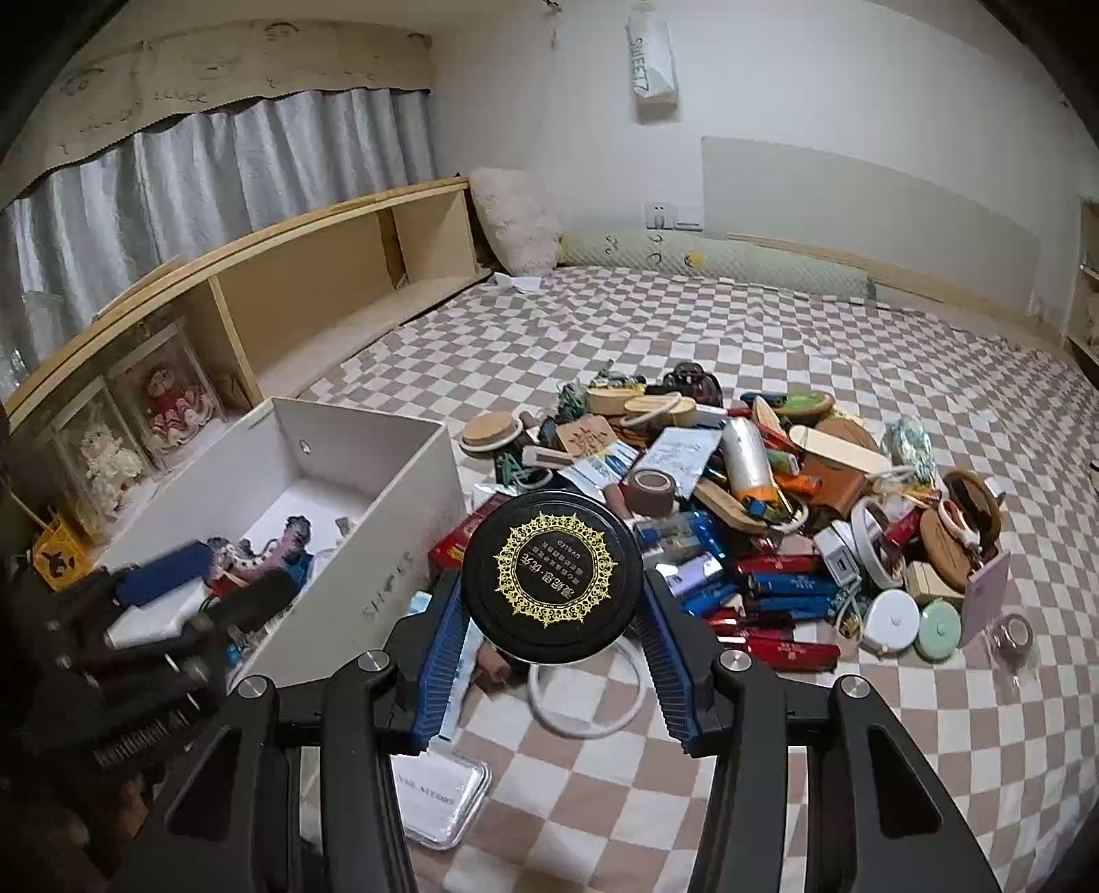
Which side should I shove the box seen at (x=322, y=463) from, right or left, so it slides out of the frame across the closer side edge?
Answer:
right
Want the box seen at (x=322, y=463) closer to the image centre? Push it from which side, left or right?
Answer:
left
